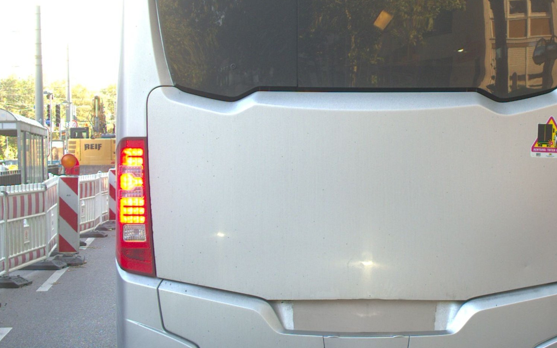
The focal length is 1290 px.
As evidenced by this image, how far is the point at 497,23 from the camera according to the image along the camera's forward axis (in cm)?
626

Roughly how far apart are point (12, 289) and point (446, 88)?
29.2 ft

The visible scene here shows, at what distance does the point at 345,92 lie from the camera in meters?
6.30

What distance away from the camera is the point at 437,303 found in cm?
626

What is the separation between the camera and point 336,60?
626 centimetres

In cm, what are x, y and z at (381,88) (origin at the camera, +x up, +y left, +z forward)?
(41, -50, 625)

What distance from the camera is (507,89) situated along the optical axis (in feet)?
20.4

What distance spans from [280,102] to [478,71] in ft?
3.74

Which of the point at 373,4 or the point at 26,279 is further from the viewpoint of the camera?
the point at 26,279

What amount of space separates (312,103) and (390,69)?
1.36 feet

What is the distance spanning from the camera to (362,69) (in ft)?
20.6

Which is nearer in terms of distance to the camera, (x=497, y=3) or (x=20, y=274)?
(x=497, y=3)

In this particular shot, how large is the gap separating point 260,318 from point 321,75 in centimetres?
121

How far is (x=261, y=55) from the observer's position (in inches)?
246

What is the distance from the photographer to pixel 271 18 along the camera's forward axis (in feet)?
20.6

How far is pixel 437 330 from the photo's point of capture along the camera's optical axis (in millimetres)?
6312

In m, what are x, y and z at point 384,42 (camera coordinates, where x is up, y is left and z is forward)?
(0.64, -0.52, 6.32)

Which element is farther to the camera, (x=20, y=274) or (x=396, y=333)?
(x=20, y=274)

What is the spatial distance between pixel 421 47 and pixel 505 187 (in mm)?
792

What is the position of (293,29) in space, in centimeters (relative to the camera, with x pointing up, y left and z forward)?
(70, -7, 627)

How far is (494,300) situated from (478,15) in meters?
1.38
